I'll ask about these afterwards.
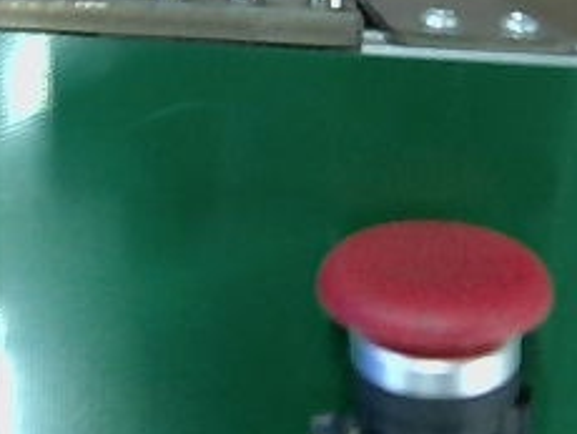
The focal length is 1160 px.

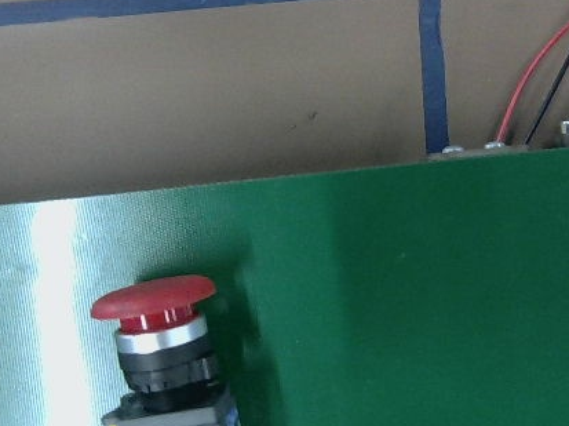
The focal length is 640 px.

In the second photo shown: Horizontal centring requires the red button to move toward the right.
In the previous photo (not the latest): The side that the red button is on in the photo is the right.
